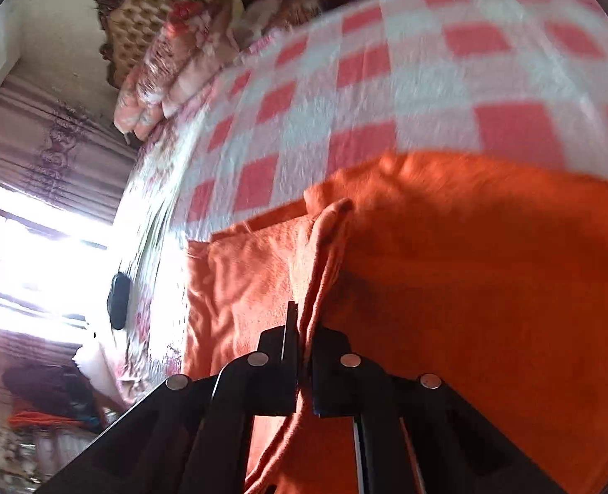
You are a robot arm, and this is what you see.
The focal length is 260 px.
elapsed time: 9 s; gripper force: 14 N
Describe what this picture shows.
A black gripper pinches a fold of orange cloth lying on a bed with a red and white checked cover, with a bright window and curtains off to the left.
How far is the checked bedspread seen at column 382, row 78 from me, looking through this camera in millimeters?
178
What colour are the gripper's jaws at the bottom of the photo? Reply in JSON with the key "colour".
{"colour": "black"}
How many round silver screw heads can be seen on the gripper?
Four screw heads
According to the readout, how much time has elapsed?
The elapsed time is 9 s.
